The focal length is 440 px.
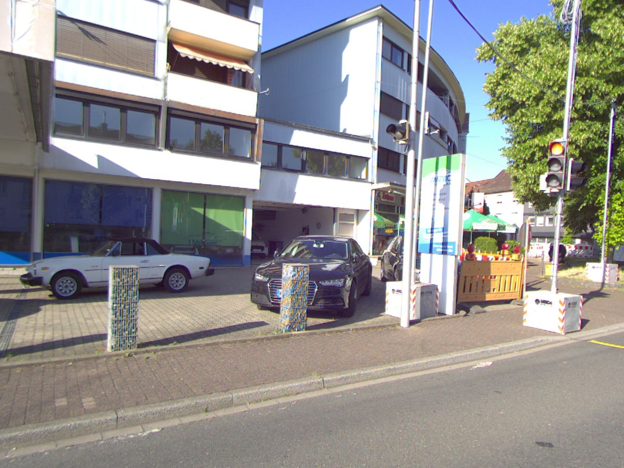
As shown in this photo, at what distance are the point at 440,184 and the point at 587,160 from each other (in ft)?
37.4

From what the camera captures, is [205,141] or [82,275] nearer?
[82,275]

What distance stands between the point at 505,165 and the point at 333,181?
7.40 metres

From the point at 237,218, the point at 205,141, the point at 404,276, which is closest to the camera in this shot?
the point at 404,276

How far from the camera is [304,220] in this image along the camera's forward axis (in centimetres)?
2465

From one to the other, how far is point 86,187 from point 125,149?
1.85 m

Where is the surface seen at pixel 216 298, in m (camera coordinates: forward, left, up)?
(9.41, 2.02, -1.31)

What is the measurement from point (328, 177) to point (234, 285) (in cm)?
988

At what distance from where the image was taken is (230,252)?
1806 cm

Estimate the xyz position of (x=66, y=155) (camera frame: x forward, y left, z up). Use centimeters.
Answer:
(1442, 789, 241)

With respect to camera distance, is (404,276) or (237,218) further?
(237,218)

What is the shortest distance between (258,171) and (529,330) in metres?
13.4

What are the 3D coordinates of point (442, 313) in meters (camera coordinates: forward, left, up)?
(8.16, -2.45, -1.43)

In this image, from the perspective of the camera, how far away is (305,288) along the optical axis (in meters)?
7.54

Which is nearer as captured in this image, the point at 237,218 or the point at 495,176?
the point at 237,218

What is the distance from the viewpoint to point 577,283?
14599mm

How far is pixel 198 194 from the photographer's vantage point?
17374mm

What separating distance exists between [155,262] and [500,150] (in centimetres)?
1353

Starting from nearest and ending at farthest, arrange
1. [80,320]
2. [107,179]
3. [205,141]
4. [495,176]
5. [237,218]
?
[80,320] < [107,179] < [237,218] < [205,141] < [495,176]

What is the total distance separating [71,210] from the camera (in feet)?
49.8

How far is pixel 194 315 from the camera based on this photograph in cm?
747

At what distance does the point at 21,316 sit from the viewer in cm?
717

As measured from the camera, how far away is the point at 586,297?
11.4 metres
